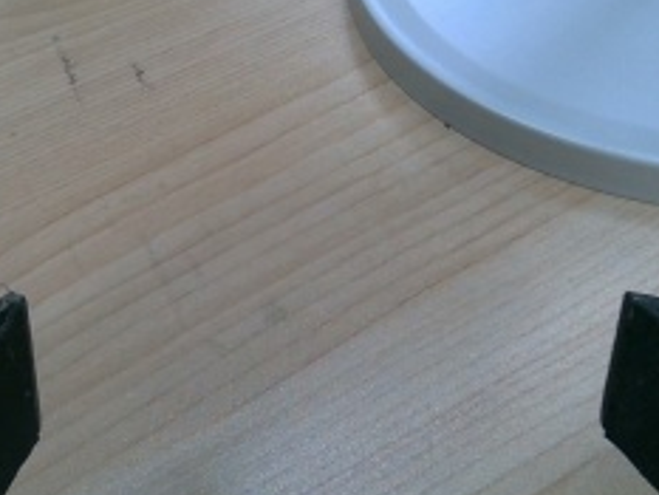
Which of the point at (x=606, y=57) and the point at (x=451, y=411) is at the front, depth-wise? the point at (x=451, y=411)
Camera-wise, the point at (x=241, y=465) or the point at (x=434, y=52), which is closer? the point at (x=241, y=465)
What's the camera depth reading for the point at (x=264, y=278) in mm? 154 mm
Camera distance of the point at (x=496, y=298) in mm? 148 mm
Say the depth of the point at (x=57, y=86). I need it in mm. 200 mm
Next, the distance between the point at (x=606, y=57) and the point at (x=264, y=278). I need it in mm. 108 mm
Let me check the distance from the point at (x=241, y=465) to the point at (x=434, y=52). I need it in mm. 122 mm
